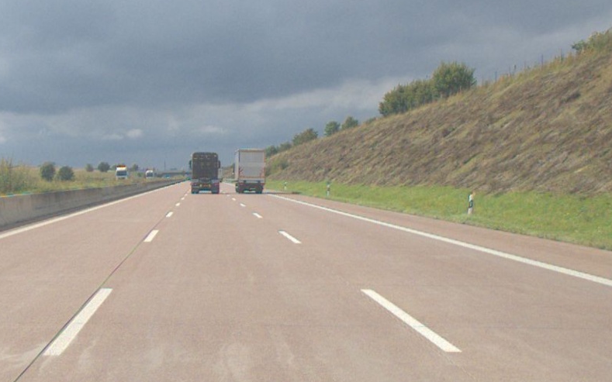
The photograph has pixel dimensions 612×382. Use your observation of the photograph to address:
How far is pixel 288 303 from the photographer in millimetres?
15128

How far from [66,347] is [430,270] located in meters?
10.4

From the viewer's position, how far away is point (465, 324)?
43.5ft

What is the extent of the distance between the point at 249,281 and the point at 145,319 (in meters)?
4.94

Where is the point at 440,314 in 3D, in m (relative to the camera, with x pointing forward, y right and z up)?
(14.20, 1.50, -1.32)

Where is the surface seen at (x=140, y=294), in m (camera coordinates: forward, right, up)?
(15.81, -2.11, -1.26)

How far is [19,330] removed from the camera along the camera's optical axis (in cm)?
1203

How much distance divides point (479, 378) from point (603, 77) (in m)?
65.1

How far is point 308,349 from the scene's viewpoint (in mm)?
11144

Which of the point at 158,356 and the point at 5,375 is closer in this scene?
the point at 5,375

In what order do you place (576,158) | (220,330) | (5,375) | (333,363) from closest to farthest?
(5,375)
(333,363)
(220,330)
(576,158)

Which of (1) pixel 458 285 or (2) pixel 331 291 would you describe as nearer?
(2) pixel 331 291

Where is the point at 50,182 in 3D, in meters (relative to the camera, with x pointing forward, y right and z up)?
(50.62, -10.47, 0.33)

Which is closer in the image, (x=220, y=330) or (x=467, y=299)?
(x=220, y=330)

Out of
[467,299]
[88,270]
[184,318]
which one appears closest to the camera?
[184,318]

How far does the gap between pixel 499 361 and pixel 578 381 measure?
113 centimetres

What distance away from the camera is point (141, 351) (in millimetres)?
10737

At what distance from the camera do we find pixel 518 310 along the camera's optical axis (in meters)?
14.5

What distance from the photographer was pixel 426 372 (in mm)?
9996

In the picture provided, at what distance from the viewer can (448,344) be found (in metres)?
11.6

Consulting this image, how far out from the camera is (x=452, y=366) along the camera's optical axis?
1029 centimetres

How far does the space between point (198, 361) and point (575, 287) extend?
353 inches

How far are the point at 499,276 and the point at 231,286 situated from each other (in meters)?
4.68
